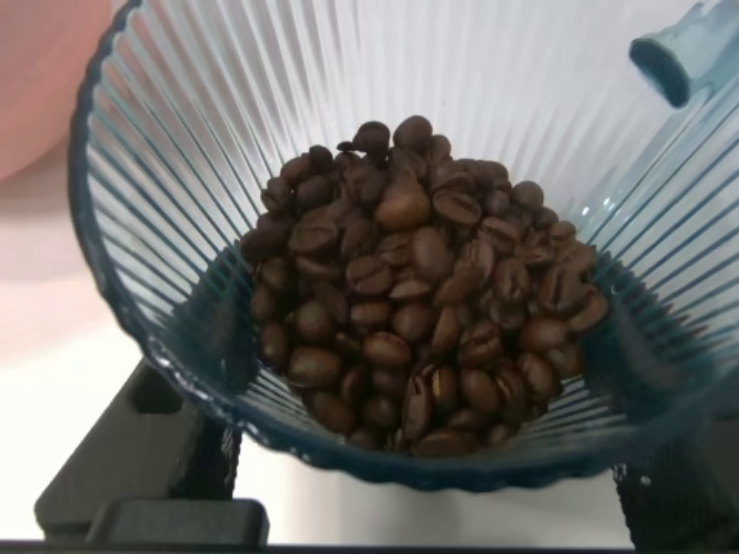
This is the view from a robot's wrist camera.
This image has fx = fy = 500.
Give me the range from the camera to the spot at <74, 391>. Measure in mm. 152
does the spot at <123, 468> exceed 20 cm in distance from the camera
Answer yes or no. No.
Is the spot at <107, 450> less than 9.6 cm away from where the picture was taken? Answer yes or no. Yes.
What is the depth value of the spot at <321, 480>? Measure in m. 0.14
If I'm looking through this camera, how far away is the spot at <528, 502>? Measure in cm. 13
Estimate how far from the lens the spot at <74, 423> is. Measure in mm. 148
